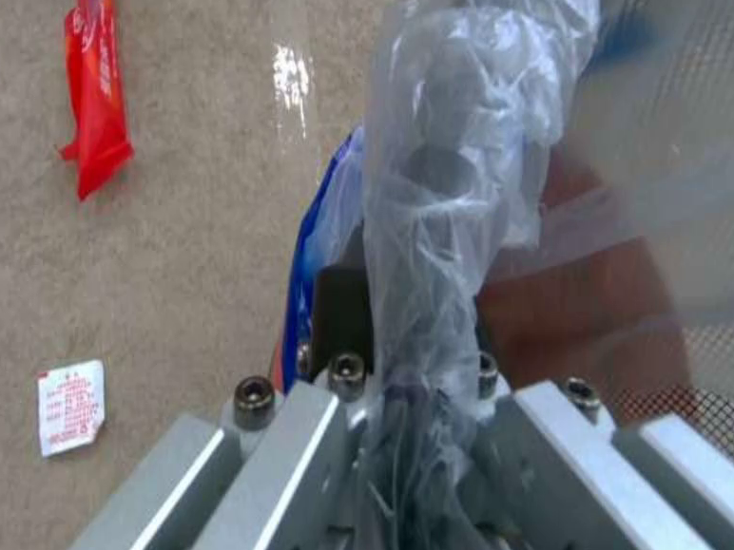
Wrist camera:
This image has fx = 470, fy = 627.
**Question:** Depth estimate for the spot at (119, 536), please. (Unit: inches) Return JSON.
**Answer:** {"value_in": 2.4}

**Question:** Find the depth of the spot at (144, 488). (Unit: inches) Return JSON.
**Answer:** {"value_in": 2.7}

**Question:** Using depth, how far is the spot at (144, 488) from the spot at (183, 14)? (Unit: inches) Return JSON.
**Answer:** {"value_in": 19.1}

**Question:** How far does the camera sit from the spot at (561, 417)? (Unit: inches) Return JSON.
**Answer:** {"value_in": 3.1}

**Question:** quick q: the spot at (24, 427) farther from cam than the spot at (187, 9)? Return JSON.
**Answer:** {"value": false}

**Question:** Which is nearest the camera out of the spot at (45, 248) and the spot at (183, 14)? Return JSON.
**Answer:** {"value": "spot at (45, 248)"}

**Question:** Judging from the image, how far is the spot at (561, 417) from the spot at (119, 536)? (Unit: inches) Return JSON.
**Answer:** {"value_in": 2.7}

